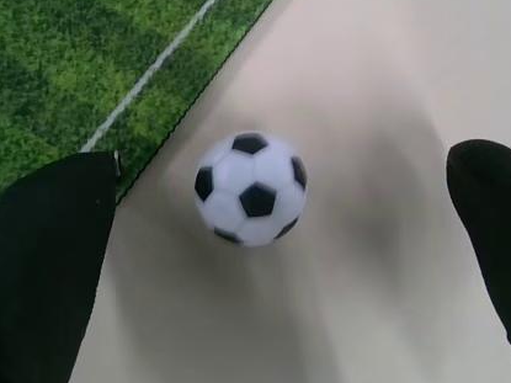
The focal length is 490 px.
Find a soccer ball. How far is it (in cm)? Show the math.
Pixel: (249, 189)
Opposite edges: (250, 133), (250, 246)
Apparent span = 246 - 133 = 113 px
True span ≈ 2.2 cm
Depth = focal length × true span / apparent span = 490 × 2.2 / 113 = 9.5 cm
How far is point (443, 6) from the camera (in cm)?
14.3
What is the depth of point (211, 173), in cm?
9.4
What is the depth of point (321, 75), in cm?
12.8
